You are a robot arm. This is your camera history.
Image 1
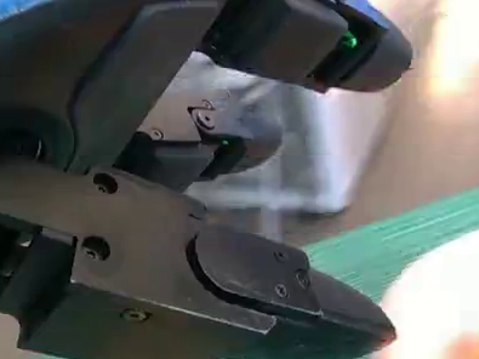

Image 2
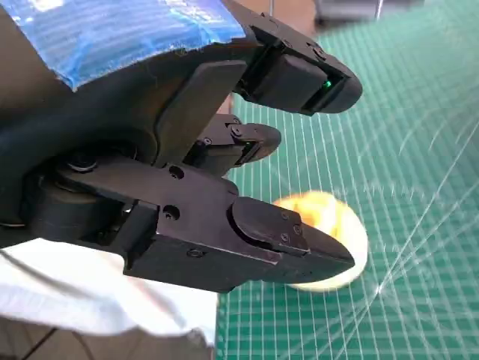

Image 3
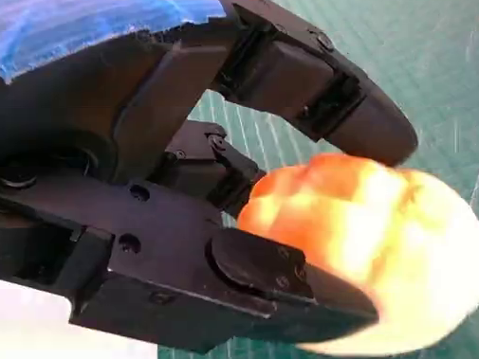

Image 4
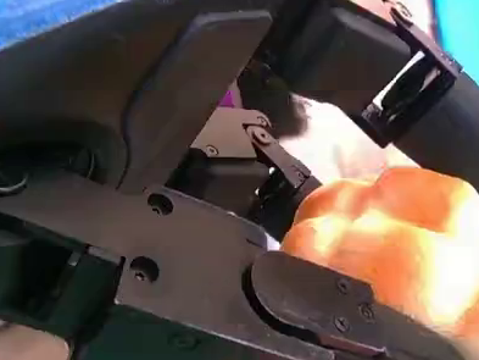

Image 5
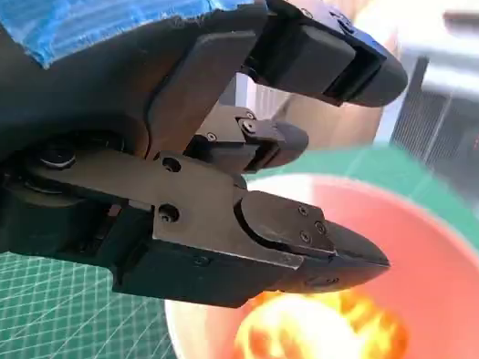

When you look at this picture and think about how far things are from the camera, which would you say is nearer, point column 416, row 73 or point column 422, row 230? point column 422, row 230
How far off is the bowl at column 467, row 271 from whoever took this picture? about 23.1 cm
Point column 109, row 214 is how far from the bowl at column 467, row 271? about 24.7 cm
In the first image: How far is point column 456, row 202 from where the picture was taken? about 50.4 cm
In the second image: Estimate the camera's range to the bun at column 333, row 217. about 20.6 cm
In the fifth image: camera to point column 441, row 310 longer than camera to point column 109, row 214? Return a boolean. true
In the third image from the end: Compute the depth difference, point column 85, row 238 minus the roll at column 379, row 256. about -2.9 cm
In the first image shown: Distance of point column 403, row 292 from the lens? about 27.8 cm
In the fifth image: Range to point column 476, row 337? about 20.8 cm
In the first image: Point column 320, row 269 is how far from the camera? about 45.1 cm
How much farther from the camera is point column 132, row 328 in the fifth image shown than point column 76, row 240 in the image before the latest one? 21.6 cm
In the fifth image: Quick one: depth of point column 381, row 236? about 28.3 cm
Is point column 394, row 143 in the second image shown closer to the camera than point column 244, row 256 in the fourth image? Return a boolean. false
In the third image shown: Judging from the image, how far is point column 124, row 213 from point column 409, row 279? about 6.7 cm
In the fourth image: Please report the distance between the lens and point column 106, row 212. about 6.7 cm
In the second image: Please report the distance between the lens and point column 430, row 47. about 31.4 cm
